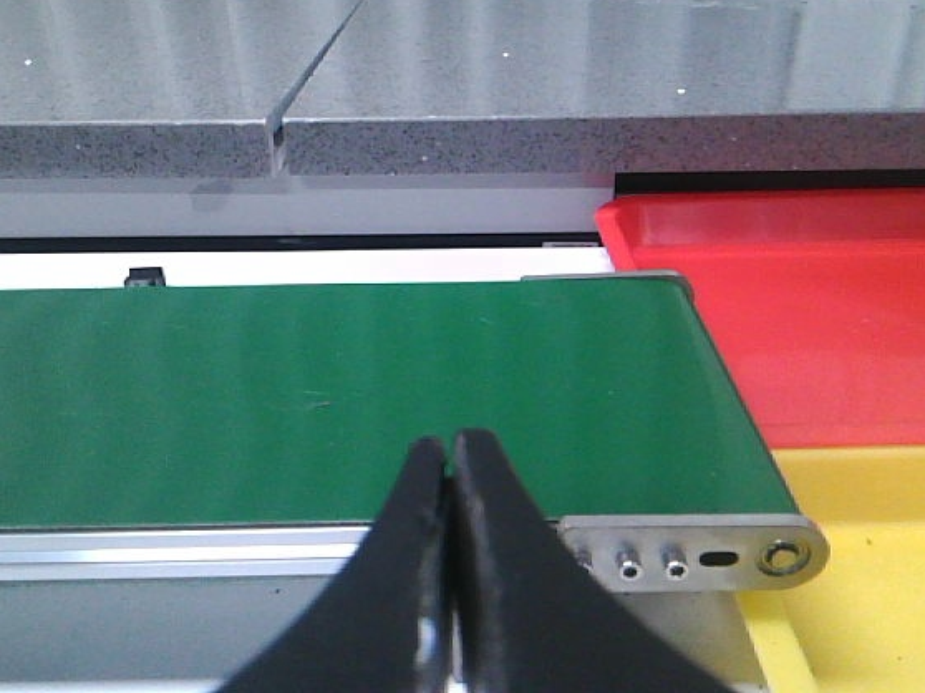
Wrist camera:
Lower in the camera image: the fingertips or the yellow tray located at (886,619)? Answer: The yellow tray located at (886,619).
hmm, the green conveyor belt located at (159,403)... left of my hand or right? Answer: Left.
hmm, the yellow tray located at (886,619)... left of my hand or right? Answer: Right.
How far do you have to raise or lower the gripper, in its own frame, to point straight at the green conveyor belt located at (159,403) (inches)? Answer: 3.2 inches down.
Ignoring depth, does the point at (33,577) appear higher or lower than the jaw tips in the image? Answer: Lower.
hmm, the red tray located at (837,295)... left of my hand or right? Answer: Right.
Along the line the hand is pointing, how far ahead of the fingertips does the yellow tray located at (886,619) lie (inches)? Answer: 5.4 inches.
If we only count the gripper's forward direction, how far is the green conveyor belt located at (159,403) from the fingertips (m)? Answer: 0.171 metres.
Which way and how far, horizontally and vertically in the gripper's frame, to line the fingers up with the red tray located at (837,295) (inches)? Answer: 9.1 inches right; 4.5 inches down.
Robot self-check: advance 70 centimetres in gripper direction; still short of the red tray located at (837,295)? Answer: No.
